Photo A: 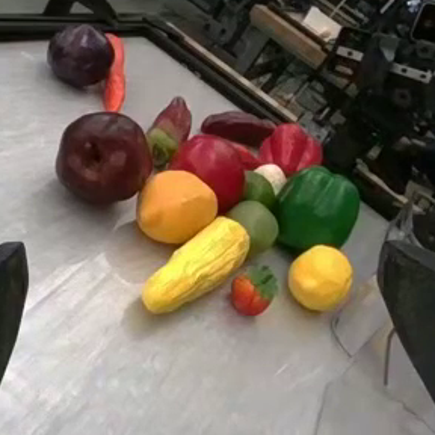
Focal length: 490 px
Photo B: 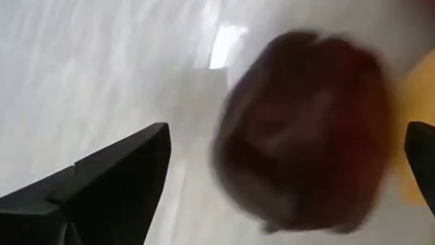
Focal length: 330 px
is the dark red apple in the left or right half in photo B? right
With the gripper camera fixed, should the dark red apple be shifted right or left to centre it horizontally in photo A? right
